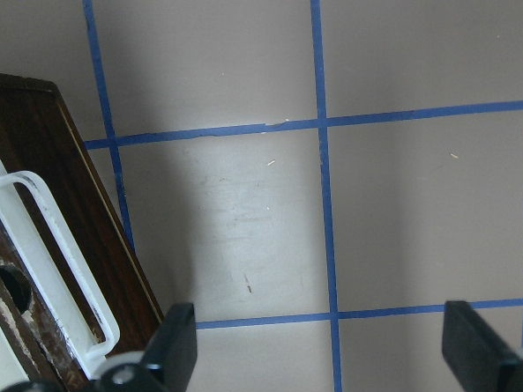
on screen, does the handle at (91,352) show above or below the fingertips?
The handle at (91,352) appears below the fingertips in the shot.

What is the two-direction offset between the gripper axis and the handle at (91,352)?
Roughly 176 millimetres left and 112 millimetres down.

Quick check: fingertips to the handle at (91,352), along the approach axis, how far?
153 millimetres from the fingertips.

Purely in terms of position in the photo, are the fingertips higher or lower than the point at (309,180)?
The fingertips are lower in the photo.

